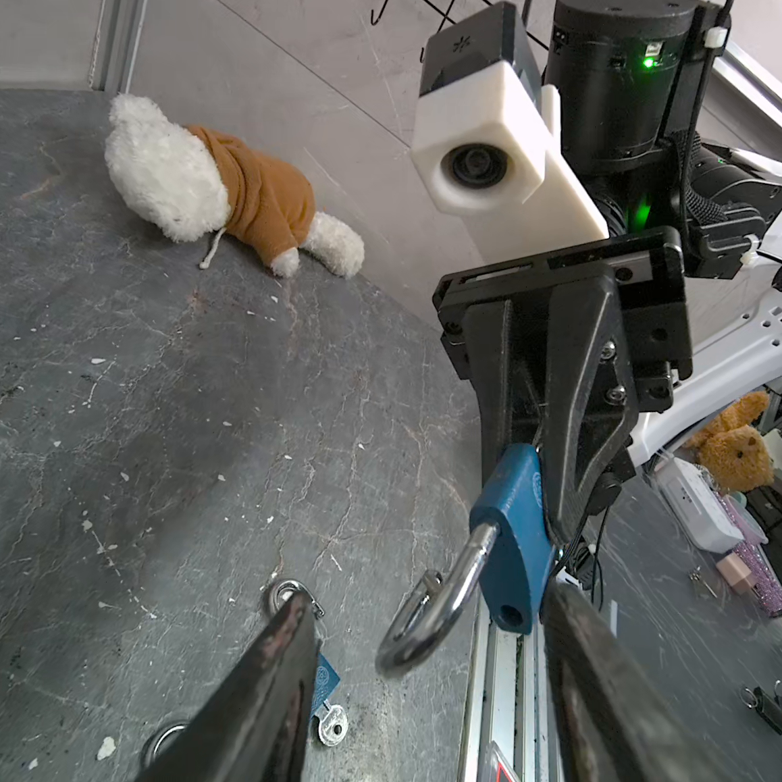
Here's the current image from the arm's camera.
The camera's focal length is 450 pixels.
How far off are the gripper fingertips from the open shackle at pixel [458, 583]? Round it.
Around 0.01 metres

